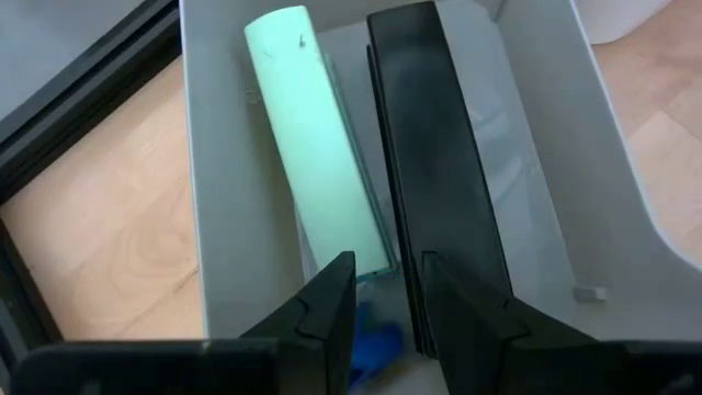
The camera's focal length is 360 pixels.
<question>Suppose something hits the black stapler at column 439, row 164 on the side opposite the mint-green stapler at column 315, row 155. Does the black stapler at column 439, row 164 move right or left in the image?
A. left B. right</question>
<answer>A.</answer>
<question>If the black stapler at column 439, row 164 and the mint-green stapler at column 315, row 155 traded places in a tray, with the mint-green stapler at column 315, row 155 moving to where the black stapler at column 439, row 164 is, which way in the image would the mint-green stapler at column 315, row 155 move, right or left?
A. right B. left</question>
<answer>A.</answer>
